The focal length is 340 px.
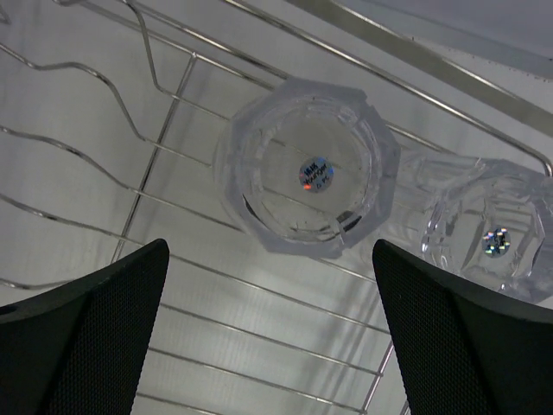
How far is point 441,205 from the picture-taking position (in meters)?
0.251

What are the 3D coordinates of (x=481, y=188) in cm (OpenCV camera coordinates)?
(15.5, -1.6, 25.5)

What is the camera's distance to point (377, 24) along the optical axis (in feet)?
0.761

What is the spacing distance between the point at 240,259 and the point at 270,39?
0.491 feet

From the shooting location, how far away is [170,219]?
226 millimetres

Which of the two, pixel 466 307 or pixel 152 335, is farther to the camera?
pixel 152 335

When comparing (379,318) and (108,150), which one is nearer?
(108,150)

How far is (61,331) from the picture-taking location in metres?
0.077

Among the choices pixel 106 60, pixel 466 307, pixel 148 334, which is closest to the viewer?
pixel 466 307

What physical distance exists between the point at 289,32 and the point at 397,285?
7.18 inches

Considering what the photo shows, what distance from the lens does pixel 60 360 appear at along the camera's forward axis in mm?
76

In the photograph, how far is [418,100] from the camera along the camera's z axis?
242 millimetres

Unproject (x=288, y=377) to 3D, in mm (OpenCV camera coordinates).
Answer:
(8, 123, 247)

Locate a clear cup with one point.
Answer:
(309, 169)

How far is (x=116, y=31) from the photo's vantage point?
0.212m

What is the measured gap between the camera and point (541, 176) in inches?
10.26

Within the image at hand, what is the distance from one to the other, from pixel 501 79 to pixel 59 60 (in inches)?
12.05

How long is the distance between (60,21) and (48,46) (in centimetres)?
1.7
